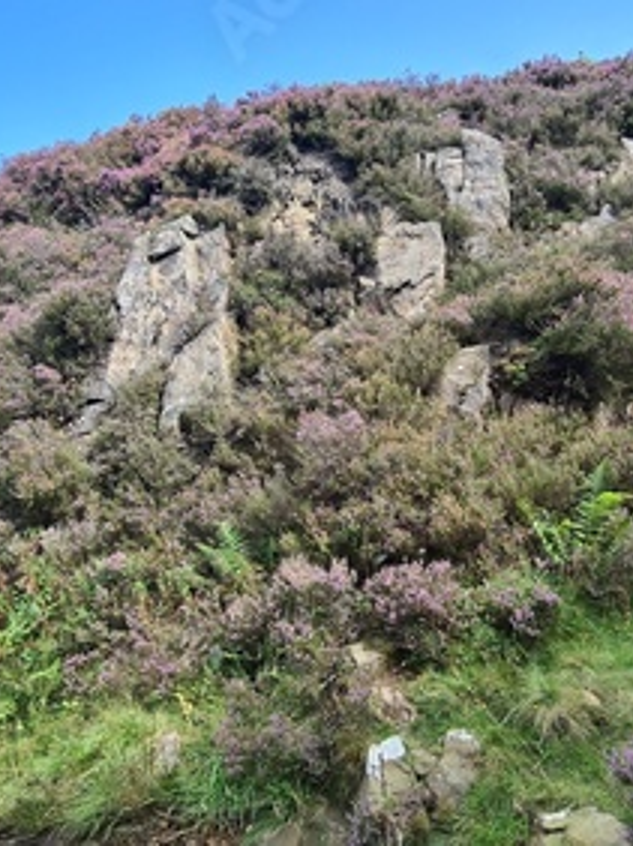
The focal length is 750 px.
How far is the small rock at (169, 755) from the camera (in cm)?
480.1
